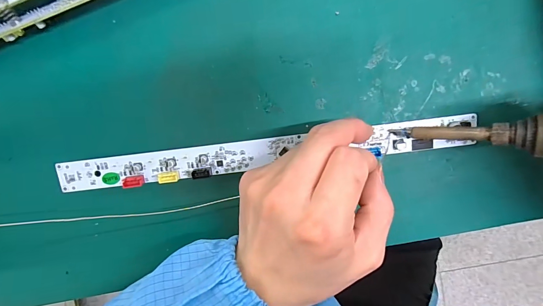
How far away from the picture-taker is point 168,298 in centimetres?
18.5

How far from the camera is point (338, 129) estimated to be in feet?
0.571

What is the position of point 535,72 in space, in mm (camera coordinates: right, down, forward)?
(185, -57, 215)

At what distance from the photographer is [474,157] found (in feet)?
0.732

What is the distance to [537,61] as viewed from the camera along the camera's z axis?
0.703 ft

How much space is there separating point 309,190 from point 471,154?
14.5 centimetres

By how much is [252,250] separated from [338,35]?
0.154 m

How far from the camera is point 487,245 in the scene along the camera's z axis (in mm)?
971

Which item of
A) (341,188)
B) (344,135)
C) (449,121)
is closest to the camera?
(341,188)

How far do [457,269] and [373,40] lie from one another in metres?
1.043

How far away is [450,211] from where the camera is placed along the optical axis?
225 millimetres

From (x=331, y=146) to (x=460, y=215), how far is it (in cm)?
13.1

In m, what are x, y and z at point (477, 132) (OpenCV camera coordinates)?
(0.119, -0.012, 0.177)

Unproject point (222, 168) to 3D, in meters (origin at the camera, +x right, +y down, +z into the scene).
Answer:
(-0.034, 0.011, 0.215)

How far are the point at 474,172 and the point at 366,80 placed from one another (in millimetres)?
105

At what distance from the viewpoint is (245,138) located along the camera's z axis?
8.79 inches

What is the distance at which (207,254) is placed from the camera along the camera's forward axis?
20.4cm

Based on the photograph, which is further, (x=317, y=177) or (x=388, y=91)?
(x=388, y=91)

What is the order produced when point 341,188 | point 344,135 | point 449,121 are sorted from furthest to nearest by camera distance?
point 449,121, point 344,135, point 341,188

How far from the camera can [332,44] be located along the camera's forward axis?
21.4cm

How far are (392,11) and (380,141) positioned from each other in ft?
0.295

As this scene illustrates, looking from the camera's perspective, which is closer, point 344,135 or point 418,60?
point 344,135
